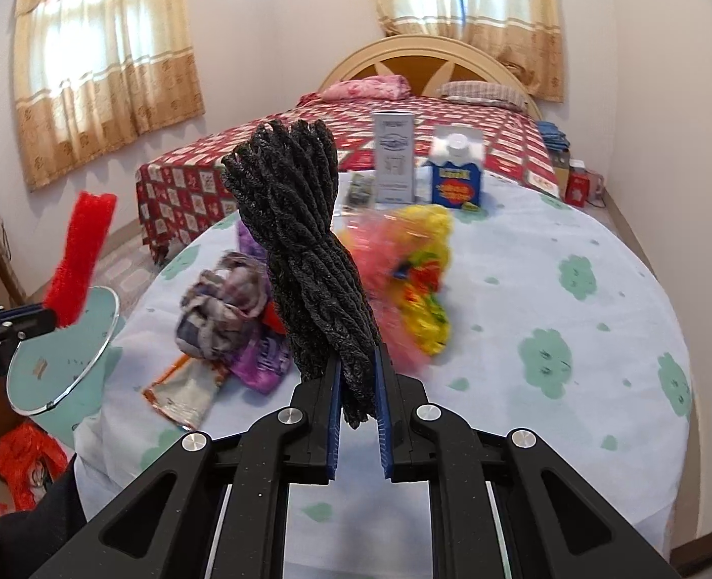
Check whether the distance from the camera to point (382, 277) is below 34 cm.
yes
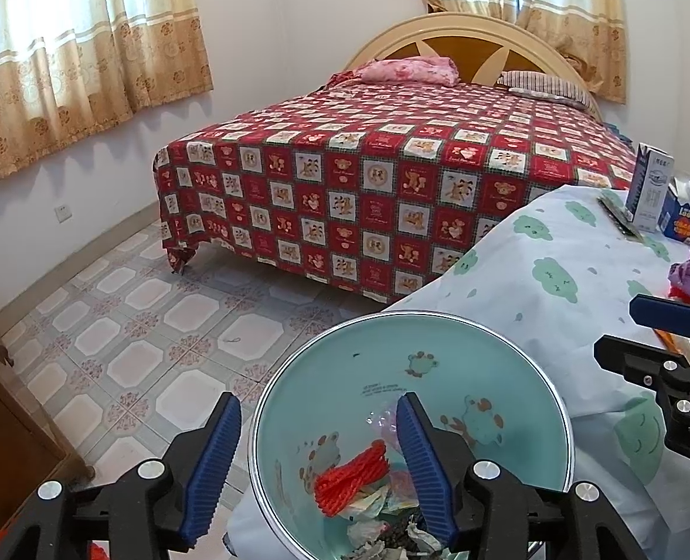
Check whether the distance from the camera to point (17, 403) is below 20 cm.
no
